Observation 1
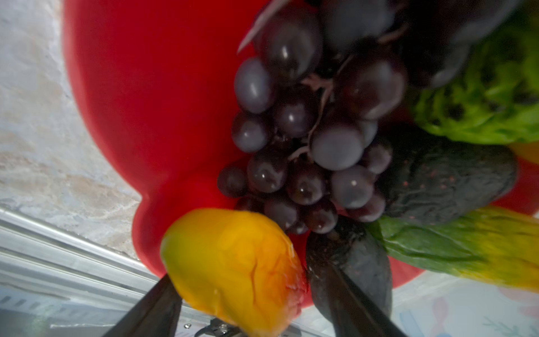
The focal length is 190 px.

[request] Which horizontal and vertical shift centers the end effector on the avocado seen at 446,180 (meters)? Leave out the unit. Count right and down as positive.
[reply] (+0.093, -0.042)
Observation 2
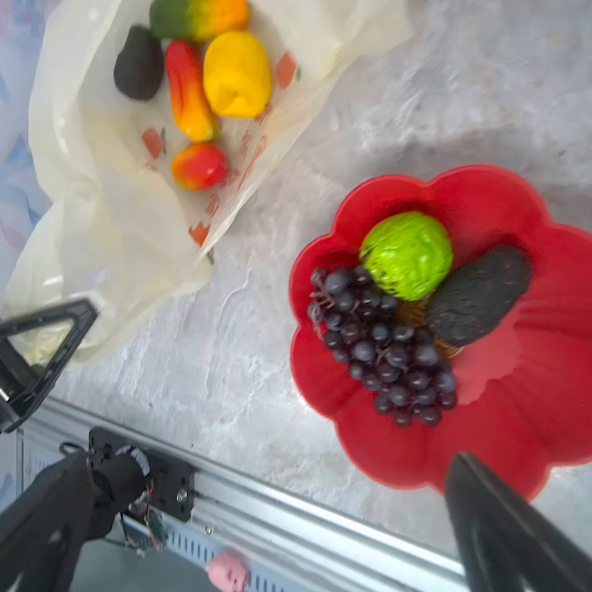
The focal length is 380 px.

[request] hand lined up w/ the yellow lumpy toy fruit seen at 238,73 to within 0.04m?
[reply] no
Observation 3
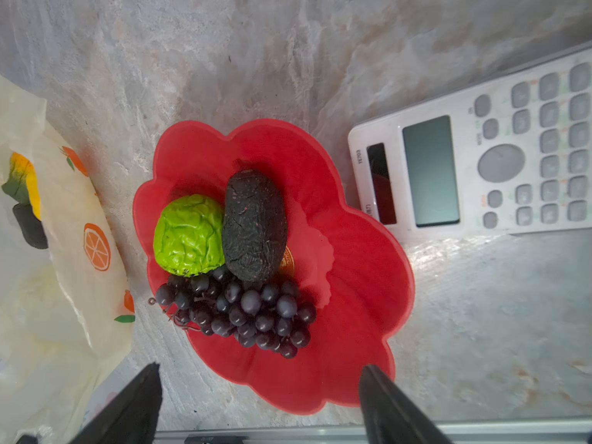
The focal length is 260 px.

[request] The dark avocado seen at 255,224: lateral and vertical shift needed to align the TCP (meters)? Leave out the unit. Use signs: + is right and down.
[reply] (-0.002, -0.007)
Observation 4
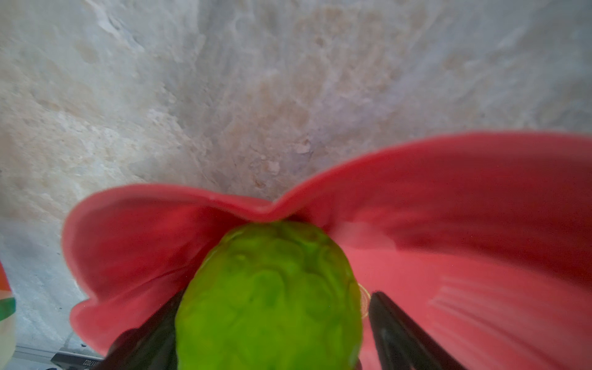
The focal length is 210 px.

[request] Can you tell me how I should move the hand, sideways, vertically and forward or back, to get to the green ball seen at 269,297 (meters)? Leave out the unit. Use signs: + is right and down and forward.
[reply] (-0.002, -0.035, -0.023)
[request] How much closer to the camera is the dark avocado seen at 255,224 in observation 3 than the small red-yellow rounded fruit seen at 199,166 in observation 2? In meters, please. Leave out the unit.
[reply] 0.235
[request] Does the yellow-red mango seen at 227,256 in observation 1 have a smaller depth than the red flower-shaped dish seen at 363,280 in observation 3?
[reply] yes
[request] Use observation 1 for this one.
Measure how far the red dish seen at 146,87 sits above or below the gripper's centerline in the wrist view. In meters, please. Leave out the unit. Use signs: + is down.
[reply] -0.082
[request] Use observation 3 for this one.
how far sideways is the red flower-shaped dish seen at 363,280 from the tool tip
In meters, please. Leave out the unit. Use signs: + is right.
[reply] +0.077
